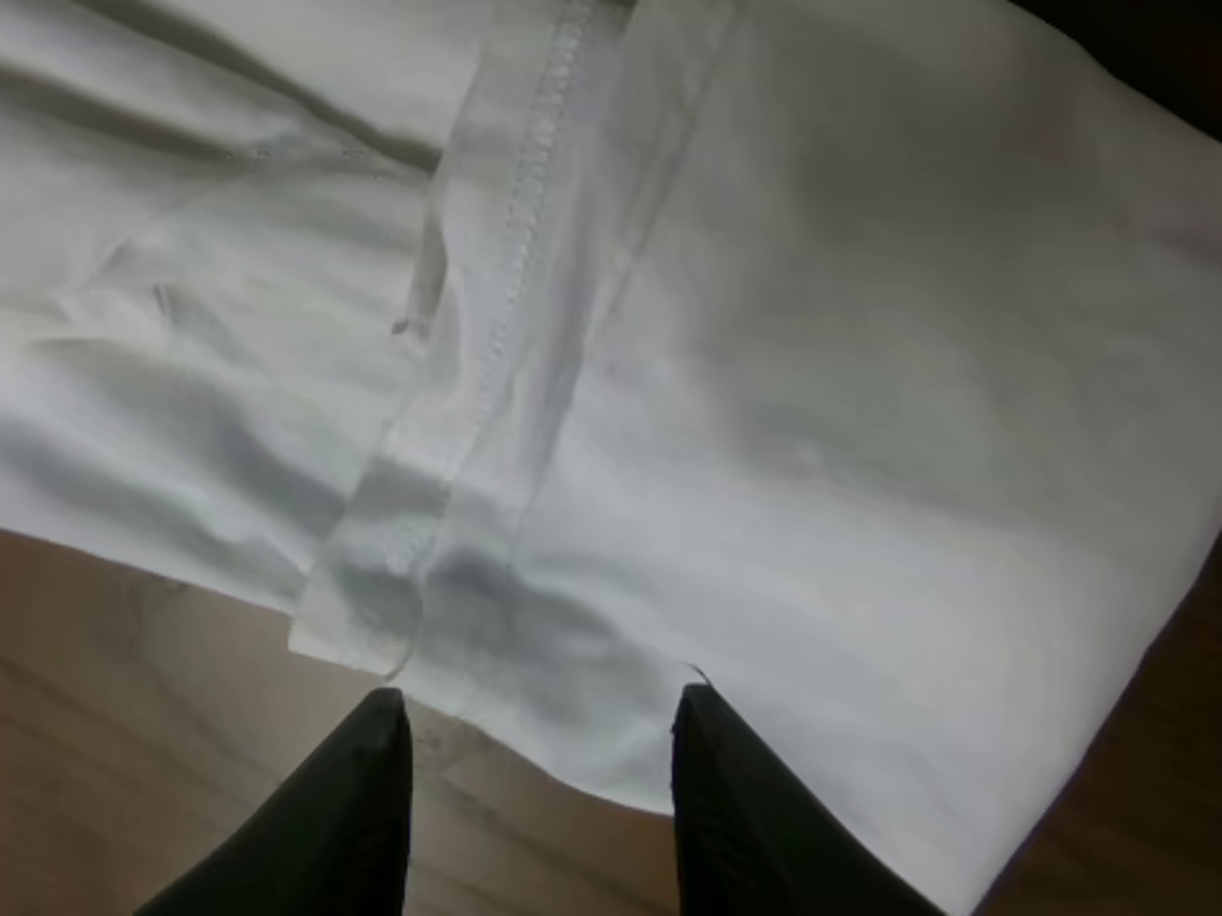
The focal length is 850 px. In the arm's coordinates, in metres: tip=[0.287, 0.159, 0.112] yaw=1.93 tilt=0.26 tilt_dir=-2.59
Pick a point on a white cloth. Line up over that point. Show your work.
White cloth: pixel (891, 320)
Where the gripper would land: (567, 497)
Offset right in the image: about 0.078 m
Offset up in the image: about 0.045 m
Image right, in the arm's axes = (cos(yaw), sin(yaw)) = (cos(1.93), sin(1.93)) = (-0.352, 0.936)
Image up, in the arm's axes = (-sin(yaw), cos(yaw)) = (-0.936, -0.352)
Move = offset right * image right + offset up * image up = 0.078 * (-0.352, 0.936) + 0.045 * (-0.936, -0.352) = (-0.070, 0.057) m
New position = tip + move = (0.287, 0.159) + (-0.070, 0.057) = (0.217, 0.216) m
Distance to move = sqrt((-0.070)^2 + 0.057^2) = 0.090 m
Lined up before the move (within 0.02 m)? 0.090 >= 0.02, so no
